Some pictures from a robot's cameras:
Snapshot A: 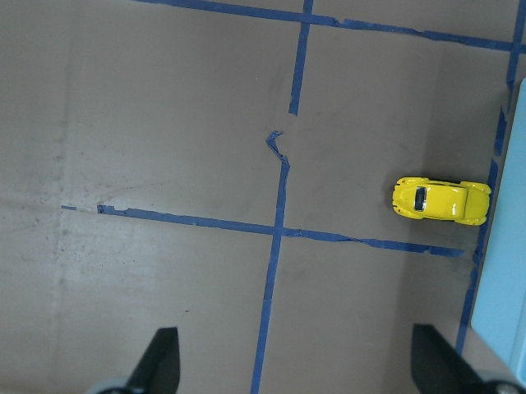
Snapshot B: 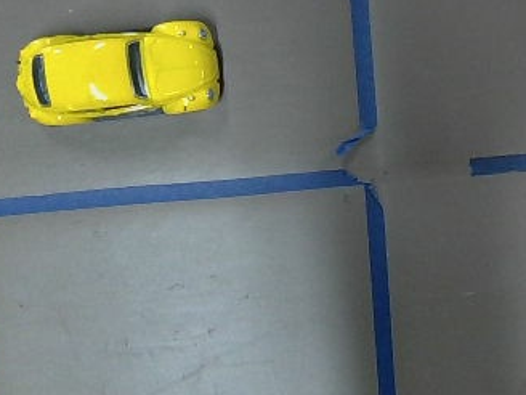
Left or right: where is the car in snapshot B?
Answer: left
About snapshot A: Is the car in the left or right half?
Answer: right
